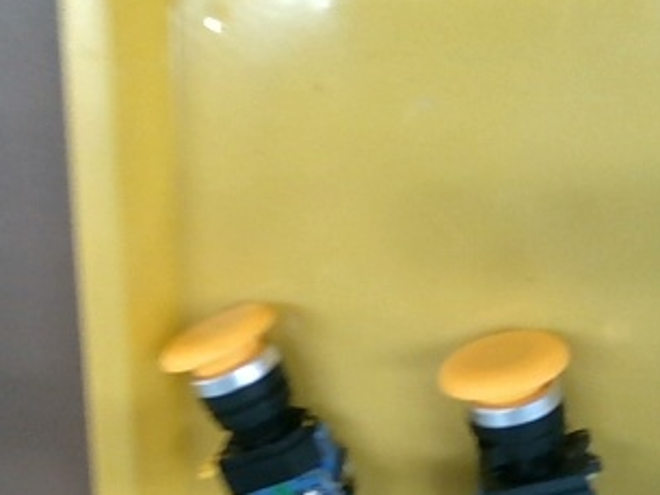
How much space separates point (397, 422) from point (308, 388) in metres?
0.033

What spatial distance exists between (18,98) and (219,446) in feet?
0.454

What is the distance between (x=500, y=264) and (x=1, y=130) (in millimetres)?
172

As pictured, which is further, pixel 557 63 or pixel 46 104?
pixel 46 104

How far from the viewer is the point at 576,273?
270mm

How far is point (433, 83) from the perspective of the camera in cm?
26.4

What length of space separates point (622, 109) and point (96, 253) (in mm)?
163

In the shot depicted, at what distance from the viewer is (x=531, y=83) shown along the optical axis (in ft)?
0.854

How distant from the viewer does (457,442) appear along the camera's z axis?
0.285 metres

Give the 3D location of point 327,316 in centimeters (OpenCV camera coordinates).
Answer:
(-0.1, 2.4, 28.2)

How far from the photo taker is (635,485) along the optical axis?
0.280 m

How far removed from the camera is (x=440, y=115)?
0.871ft

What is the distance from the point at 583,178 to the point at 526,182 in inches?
0.65

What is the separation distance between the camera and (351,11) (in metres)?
0.262

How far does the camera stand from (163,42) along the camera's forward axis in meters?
0.264

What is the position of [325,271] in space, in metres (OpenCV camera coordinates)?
(-0.002, 0.008, 0.279)

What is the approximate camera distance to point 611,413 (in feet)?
0.908

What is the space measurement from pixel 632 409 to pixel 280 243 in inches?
5.03

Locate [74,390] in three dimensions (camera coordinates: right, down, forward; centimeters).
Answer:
(-9.4, 5.3, 29.9)

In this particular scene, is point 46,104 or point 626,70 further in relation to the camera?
point 46,104
